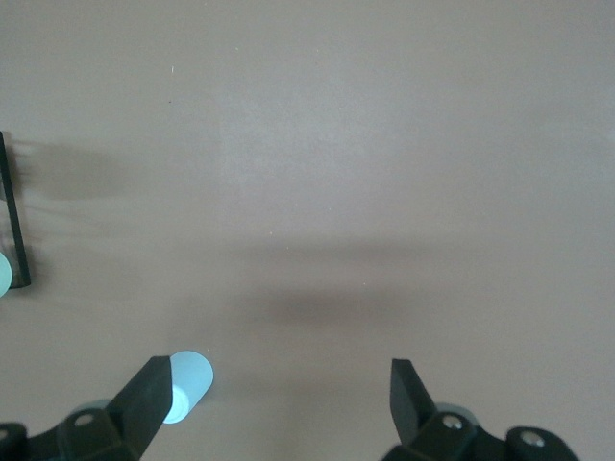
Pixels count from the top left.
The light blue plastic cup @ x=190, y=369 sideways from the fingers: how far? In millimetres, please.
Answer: About 157mm left, I think.
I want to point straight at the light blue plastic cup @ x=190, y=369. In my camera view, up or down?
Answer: Move the hand down.
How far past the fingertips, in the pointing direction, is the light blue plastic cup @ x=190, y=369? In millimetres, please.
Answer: Still 351mm.
